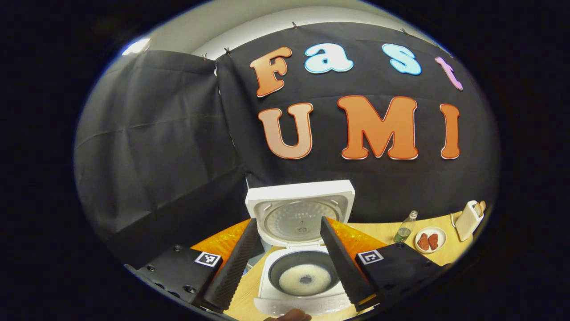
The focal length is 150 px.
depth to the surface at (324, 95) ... 55.6 centimetres
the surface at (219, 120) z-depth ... 82.6 centimetres
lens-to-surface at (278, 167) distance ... 84.8 centimetres
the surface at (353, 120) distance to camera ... 51.8 centimetres
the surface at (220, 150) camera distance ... 79.0 centimetres
